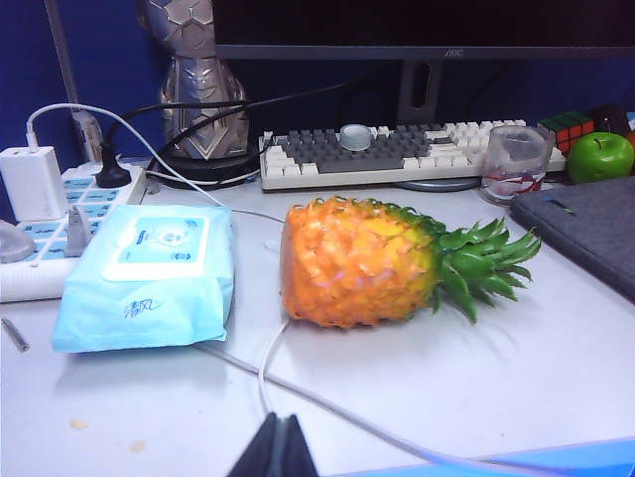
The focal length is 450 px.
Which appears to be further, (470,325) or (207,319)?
(470,325)

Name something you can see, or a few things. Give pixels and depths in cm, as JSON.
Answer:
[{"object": "monitor", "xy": [422, 24], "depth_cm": 58.2}, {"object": "wipes pack", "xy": [147, 279], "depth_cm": 33.7}, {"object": "pineapple", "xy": [362, 260], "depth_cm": 32.0}, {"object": "table", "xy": [476, 378], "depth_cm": 32.5}]

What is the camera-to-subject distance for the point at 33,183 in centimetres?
44.4

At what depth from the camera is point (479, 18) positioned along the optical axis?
1.941 feet

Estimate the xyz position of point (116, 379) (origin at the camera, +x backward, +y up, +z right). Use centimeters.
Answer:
(-32.1, -9.9, -14.8)

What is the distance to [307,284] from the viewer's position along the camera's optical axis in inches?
12.72

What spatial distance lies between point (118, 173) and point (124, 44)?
0.241 m

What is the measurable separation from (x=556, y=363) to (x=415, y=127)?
0.477 meters

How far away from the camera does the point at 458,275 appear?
14.51 inches

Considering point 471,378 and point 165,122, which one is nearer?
point 471,378

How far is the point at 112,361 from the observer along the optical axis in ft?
1.101

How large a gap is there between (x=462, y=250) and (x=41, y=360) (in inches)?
13.16

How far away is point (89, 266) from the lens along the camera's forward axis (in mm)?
348

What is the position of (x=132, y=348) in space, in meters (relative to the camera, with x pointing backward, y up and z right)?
(-0.348, -0.083, -0.149)

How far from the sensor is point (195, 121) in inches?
24.64

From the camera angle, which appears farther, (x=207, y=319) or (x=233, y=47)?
(x=233, y=47)

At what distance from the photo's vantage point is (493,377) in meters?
0.326

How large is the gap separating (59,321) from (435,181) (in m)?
0.497
